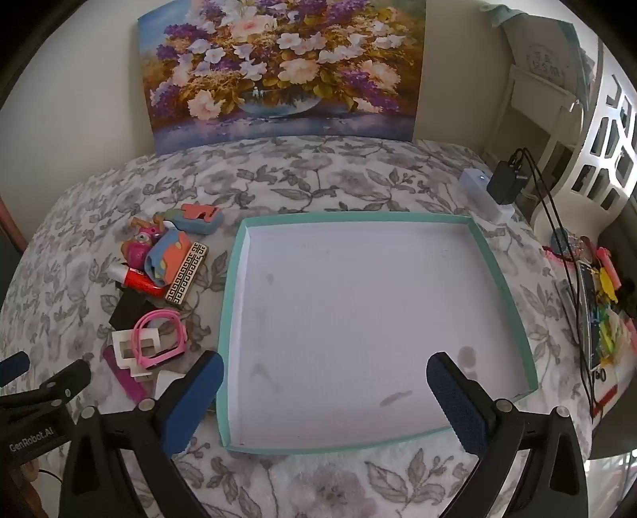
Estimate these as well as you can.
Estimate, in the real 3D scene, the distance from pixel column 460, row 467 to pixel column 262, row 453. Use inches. 6.9 in
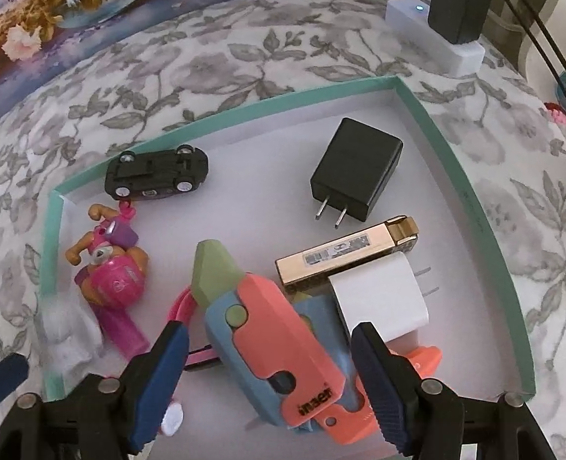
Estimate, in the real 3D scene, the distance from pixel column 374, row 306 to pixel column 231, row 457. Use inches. 4.7 in
